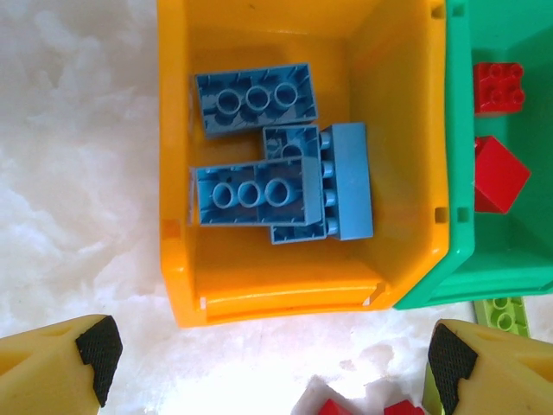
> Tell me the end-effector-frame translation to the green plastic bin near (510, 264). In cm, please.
Right by 14.4 centimeters, then down by 4.7 centimeters, then forward by 10.2 centimeters
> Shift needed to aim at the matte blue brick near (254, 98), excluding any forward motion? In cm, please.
Left by 1.1 centimeters, then up by 4.5 centimeters
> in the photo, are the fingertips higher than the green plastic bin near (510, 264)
Nope
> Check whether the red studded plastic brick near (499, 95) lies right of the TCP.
Yep
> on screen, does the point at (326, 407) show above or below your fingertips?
Below
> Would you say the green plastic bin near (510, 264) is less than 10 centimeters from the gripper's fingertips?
Nope
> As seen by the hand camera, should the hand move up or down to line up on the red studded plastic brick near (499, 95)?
Up
